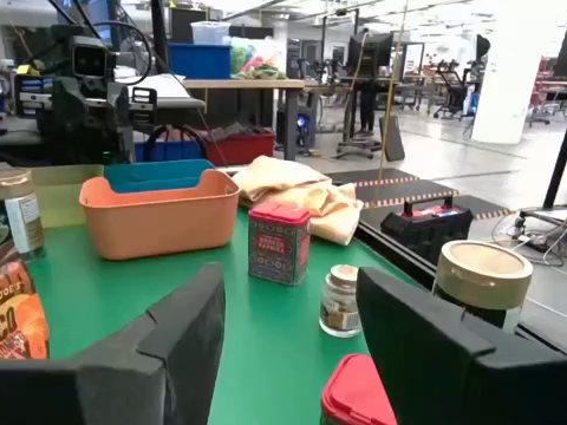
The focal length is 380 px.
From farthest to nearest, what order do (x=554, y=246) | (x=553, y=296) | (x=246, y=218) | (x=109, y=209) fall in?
1. (x=554, y=246)
2. (x=553, y=296)
3. (x=246, y=218)
4. (x=109, y=209)

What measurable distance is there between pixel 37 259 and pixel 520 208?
11.934 feet

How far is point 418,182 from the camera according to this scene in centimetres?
398.2

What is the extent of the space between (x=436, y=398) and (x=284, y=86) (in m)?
2.621

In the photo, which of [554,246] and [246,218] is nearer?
[246,218]

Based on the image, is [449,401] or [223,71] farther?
[223,71]

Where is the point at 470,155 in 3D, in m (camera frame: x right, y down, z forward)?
(2.466, -0.758, 5.183)

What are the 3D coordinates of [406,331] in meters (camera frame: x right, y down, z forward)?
(0.025, 0.024, 0.078)

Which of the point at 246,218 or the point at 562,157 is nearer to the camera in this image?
the point at 246,218

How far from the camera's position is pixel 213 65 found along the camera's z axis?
232.3 centimetres

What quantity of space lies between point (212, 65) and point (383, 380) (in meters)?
2.469

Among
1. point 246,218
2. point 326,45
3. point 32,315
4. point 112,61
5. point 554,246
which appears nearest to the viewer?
point 32,315

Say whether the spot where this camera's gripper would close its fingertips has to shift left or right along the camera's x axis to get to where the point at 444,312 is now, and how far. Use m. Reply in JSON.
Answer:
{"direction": "right", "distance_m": 0.028}

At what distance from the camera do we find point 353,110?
4904 mm

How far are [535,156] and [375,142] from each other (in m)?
2.067

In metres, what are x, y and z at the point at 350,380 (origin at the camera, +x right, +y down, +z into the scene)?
(0.040, 0.103, 0.233)

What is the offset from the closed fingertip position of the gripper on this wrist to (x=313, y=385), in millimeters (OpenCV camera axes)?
(20, 120, 196)

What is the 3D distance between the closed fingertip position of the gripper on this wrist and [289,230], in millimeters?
309

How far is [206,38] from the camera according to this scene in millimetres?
2459

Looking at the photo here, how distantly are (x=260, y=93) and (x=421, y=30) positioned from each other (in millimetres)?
3304

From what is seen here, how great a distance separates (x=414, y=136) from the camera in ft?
19.601

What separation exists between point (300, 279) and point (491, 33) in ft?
19.773

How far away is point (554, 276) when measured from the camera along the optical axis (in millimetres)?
2310

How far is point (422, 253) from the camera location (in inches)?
79.77

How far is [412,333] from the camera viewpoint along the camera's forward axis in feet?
0.249

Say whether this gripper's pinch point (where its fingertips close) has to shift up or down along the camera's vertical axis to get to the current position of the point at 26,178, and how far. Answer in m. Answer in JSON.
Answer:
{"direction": "up", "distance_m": 0.060}

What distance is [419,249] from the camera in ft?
6.580
